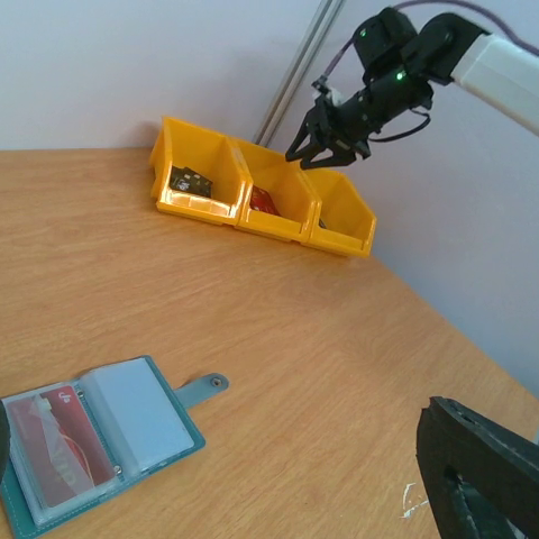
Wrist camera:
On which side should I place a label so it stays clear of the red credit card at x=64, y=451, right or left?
right
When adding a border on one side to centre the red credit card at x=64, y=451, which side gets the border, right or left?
left
